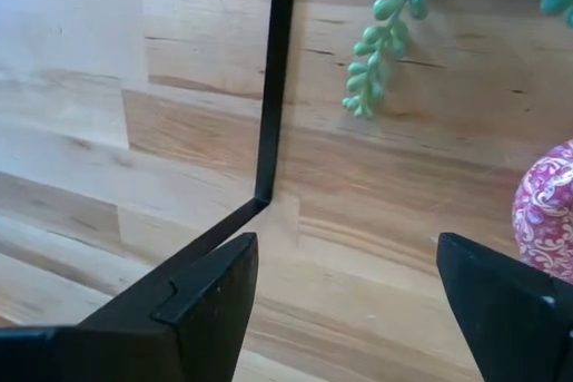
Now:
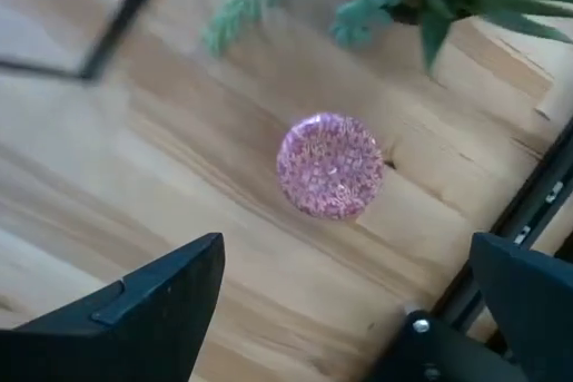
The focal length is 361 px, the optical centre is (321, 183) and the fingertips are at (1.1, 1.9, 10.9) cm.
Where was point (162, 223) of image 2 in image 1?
[389, 325]
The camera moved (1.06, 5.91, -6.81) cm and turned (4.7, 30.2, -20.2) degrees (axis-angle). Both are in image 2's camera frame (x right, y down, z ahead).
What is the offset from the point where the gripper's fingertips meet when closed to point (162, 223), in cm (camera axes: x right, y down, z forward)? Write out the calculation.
Match in image 1: (389, 325)
Lens distortion: small
Without the rotation = (389, 325) rotated by (-4.7, -30.2, 20.2) degrees = (128, 354)
Shift in y = 354 - 223 = 131 px
Pixels from centre = 354 - 183 = 171 px
Depth = (focal length * move down - pixels from centre * move ahead) / shift = (361 * 5.91 - 171 * (-6.81)) / 131 = (2133.51 - (-1164.51)) / 131 = 3298.02 / 131 = 25.2 cm
Right of the camera = (x - centre x) * depth / focal length = (162 - 321) * 25.2 / 361 = -11.1 cm
Down from the camera = (y - centre y) * depth / focal length = (223 - 183) * 25.2 / 361 = 2.8 cm
From the fingertips = (right, down, depth) - fingertips = (-11.1, 2.8, 25.2) - (1.1, 1.9, 10.9) = (-12.2, 0.9, 14.3) cm
Between the fingers? no
